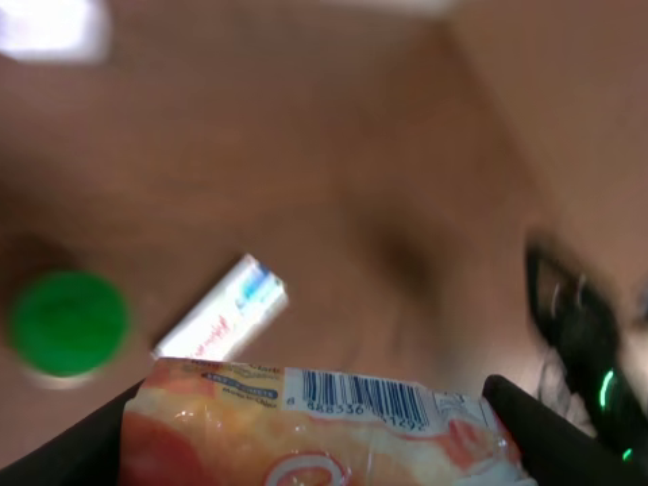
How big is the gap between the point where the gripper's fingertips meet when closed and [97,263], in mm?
340

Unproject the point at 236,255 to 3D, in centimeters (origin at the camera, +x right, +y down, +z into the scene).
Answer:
(-8.9, 1.3, 45.0)

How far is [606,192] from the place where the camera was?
81.4cm

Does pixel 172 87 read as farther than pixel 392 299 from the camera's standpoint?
No

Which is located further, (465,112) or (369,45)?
(465,112)

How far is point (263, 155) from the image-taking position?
521mm

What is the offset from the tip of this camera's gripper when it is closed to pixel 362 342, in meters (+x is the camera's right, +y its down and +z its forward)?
(0.044, 0.078, 0.398)

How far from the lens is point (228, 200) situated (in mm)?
470

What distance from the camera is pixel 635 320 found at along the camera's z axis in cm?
37.9

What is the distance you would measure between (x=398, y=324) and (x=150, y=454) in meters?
0.49

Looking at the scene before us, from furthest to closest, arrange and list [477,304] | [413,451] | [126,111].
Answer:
[477,304]
[126,111]
[413,451]

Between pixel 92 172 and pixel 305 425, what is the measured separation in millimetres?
408

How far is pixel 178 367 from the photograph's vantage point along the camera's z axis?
0.254 feet

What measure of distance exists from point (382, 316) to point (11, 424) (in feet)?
1.20

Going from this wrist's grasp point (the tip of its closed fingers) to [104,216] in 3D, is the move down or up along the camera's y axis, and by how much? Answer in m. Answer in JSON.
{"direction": "up", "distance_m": 0.058}

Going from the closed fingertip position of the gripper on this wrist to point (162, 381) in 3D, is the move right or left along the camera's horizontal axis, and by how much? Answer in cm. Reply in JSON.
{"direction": "left", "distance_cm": 2.6}

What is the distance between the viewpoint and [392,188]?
0.62m

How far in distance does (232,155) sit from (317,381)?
1.474 feet

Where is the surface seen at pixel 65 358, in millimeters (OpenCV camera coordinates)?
(-157, 70, 264)

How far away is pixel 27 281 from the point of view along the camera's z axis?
0.34 meters

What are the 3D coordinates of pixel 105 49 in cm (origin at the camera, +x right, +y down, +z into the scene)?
(-23.0, -20.4, 45.9)

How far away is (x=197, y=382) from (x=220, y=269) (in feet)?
1.22

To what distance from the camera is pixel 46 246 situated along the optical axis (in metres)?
0.36

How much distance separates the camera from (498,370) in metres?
0.60

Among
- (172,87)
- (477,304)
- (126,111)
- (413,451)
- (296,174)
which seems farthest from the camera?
(477,304)

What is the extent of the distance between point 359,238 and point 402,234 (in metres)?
0.08

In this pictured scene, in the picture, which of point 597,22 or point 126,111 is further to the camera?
point 597,22
